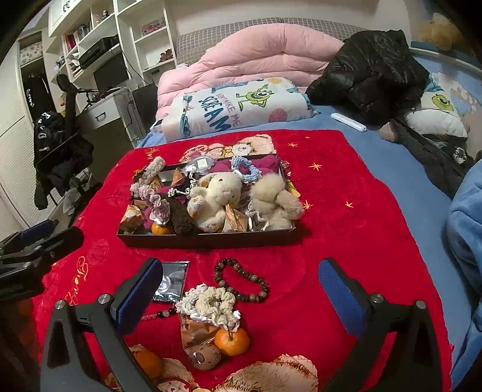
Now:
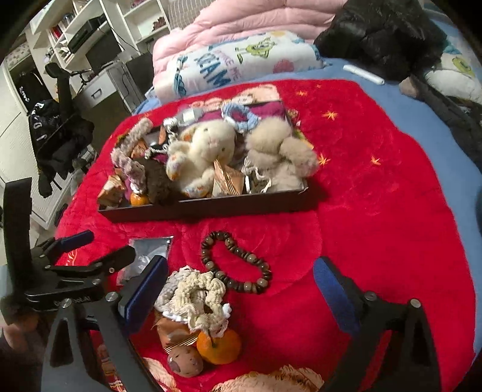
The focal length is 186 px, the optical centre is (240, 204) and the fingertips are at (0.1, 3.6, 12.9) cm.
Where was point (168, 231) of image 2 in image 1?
[184, 257]
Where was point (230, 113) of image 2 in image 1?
[237, 166]
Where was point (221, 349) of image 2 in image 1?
[235, 342]
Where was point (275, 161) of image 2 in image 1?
[272, 208]
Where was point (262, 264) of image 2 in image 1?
[262, 281]
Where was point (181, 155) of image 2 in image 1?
[201, 198]
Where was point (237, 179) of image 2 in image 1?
[243, 220]
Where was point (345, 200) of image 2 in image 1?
[323, 235]
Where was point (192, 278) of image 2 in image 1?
[211, 291]
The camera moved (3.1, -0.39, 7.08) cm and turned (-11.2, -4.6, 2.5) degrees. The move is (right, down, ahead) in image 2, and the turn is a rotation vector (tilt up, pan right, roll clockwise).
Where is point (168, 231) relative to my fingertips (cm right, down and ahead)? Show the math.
In image 1: (184, 257)
Lens distortion: small
With the camera's turn undone = (184, 257) rotated by (11.2, 4.6, -2.5) degrees = (203, 221)
Disparity in x = 203 - 168 = 35 px
Pixels from centre = 203 - 240 = -37 px
Depth = (focal length × move right - pixels from centre × move ahead) / disparity = (186 × 3.1 - (-37) × 7.08) / 35 = (576.6 - (-261.96)) / 35 = 838.56 / 35 = 24.0 cm
Right of the camera ≈ -9.9 cm
Down from the camera ≈ 3.7 cm
Offset = (right, down, depth) - fingertips = (-9.9, 3.7, 24.0) - (0.1, 3.6, 12.9) = (-10.0, 0.1, 11.1) cm
Between the fingers? no
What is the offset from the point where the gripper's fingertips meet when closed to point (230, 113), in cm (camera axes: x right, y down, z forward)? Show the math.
In image 1: (237, 166)
Lens distortion: too large to triangulate
Depth by eye ≈ 23.1 cm
Right of the camera ≈ -1.4 cm
Down from the camera ≈ -12.4 cm
Offset = (right, down, depth) - fingertips = (-1.4, -12.4, 23.1) - (0.1, 3.6, 12.9) = (-1.5, -16.0, 10.2) cm
Between the fingers? no
